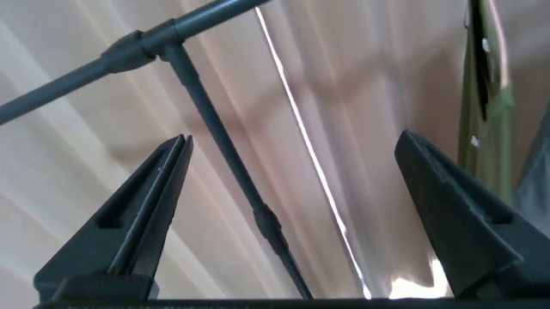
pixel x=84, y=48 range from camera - 42.1 cm
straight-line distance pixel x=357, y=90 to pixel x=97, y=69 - 48.5 cm
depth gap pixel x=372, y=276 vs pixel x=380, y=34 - 43.7 cm
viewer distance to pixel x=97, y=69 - 26.1 cm
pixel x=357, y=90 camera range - 59.4 cm
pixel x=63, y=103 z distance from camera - 46.6 cm
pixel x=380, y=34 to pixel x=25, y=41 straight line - 58.6 cm
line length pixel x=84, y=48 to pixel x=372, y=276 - 103.3 cm
